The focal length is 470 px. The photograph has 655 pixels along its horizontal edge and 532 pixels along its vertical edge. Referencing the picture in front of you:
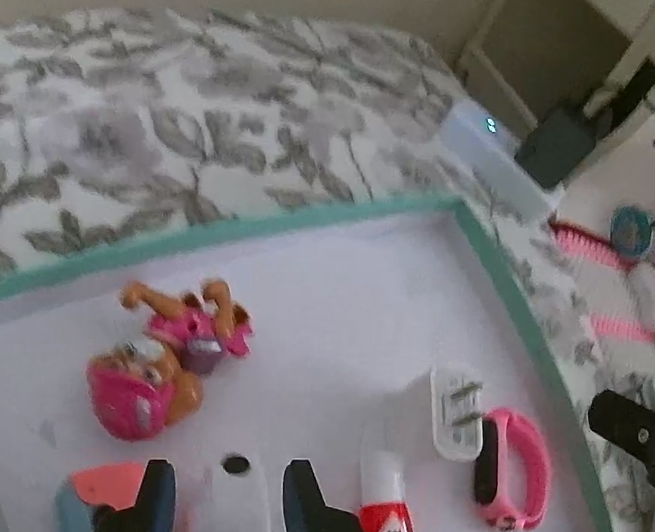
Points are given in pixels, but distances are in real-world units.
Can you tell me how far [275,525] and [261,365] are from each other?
0.073m

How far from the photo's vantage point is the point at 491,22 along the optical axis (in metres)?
0.505

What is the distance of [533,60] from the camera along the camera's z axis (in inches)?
20.95

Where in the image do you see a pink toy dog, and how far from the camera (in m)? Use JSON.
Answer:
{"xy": [162, 366], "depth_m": 0.161}

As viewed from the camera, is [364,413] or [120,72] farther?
[120,72]

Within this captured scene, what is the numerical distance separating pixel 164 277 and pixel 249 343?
5.2cm

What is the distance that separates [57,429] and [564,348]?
314 mm

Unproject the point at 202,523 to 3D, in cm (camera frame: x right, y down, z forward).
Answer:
(-3.8, 8.2, 12.8)

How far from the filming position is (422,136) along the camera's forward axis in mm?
363

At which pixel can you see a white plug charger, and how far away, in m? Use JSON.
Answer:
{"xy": [443, 423], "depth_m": 0.178}

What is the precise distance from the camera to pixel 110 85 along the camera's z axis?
287 millimetres

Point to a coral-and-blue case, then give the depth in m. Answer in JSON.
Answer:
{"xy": [83, 499], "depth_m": 0.133}

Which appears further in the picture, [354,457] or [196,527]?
[354,457]

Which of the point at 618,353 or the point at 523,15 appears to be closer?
the point at 618,353

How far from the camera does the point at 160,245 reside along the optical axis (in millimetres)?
197

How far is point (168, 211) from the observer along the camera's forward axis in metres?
0.242

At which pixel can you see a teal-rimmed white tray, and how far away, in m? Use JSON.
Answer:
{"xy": [538, 358], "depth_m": 0.251}

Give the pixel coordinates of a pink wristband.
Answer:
(513, 468)

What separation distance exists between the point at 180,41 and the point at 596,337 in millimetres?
402

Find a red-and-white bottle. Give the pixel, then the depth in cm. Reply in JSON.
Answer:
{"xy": [384, 509], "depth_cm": 17.3}

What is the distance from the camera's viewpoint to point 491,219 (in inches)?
13.29

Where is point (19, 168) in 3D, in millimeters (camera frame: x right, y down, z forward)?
(-176, -67, 227)

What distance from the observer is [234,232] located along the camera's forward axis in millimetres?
215
